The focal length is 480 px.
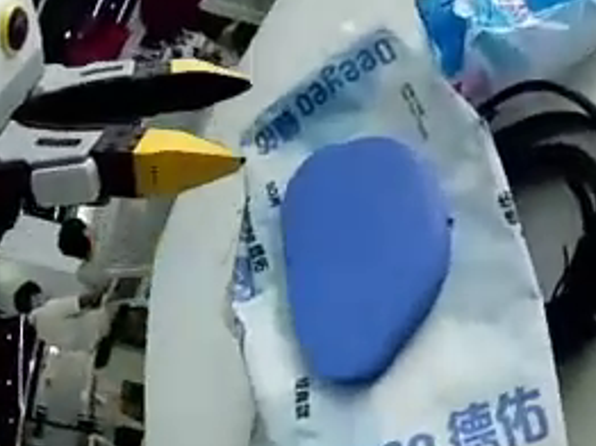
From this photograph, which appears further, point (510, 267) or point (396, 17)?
point (396, 17)

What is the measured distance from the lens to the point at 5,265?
15.408 ft

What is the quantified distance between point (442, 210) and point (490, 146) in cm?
3.2

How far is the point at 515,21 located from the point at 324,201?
0.397 feet

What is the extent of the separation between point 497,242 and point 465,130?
53mm

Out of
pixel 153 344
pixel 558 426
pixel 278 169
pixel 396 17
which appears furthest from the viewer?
pixel 153 344

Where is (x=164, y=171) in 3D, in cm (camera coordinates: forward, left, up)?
(21.3, 6.0, 2.4)

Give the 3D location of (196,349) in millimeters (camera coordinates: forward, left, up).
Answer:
(609, 136, -159)

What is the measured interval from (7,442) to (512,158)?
6110 mm

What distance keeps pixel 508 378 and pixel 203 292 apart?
0.557 metres

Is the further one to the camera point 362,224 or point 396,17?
point 396,17

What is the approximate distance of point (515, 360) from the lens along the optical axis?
13.3 cm

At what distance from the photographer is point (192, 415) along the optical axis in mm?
557

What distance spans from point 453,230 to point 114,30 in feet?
11.589

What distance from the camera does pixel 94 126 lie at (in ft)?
0.739

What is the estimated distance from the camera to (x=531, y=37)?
17.7 centimetres

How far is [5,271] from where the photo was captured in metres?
4.686

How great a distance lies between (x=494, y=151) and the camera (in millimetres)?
172

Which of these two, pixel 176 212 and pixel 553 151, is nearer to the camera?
pixel 553 151

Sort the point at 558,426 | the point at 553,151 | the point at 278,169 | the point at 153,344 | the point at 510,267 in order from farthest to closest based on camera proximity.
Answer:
the point at 153,344
the point at 278,169
the point at 553,151
the point at 510,267
the point at 558,426

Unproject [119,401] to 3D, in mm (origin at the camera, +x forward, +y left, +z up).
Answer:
(4278, 1813, -1625)

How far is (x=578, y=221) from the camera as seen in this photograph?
164 millimetres

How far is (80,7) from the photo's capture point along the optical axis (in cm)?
486.5
